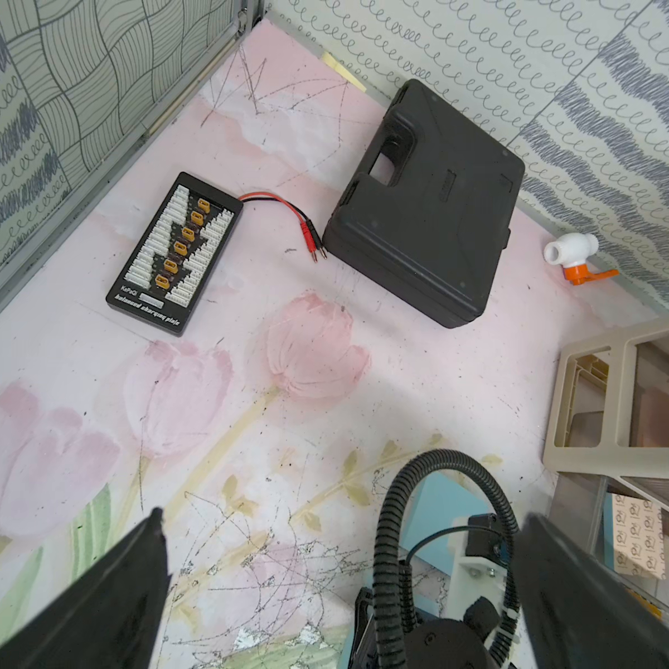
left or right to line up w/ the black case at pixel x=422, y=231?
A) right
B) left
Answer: A)
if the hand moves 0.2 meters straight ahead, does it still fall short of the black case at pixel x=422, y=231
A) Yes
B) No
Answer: A)
